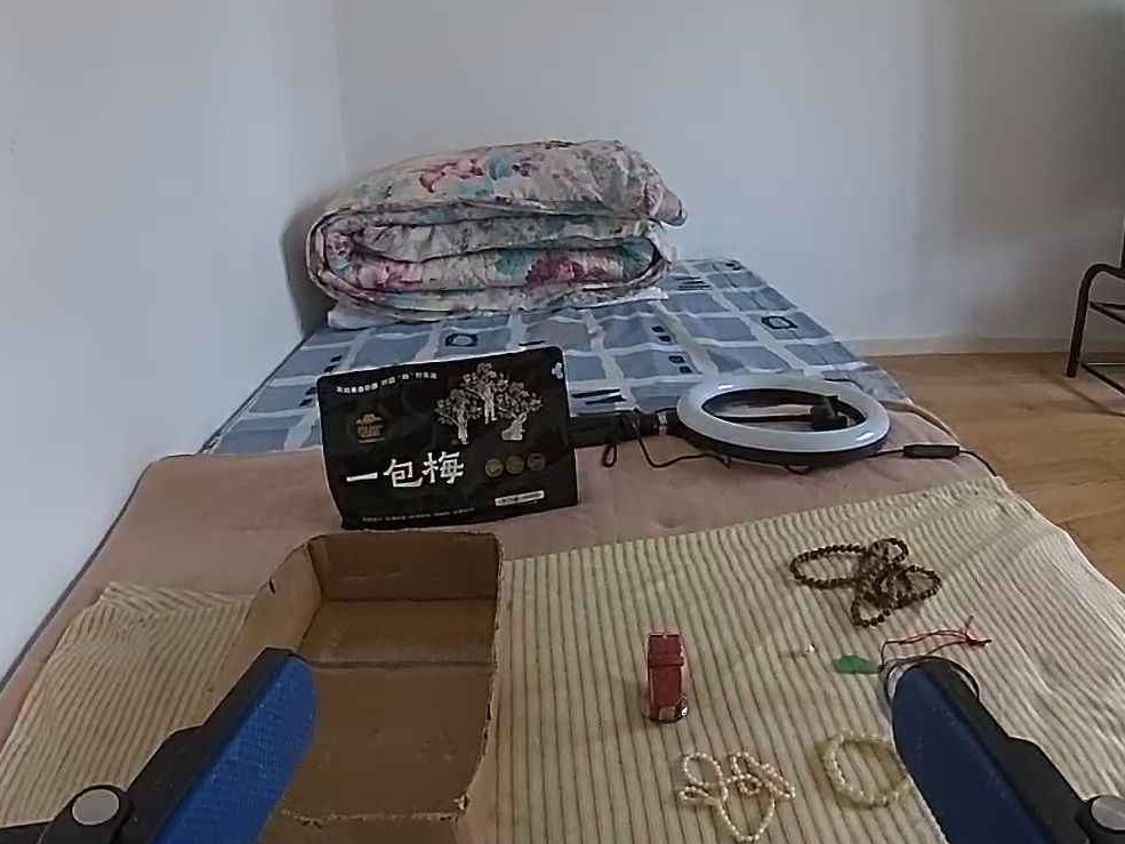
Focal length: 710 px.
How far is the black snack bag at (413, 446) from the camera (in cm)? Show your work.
True span ≈ 23.3 cm
Edge pixels: (324, 457), (569, 427)
Apparent span = √((569 - 324)² + (457 - 427)²) = 247 px
Depth = focal length · true span / apparent span = 710 · 23.3 / 247 = 67.0 cm
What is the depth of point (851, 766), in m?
0.39
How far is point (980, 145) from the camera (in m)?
1.73
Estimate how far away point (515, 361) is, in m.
0.64
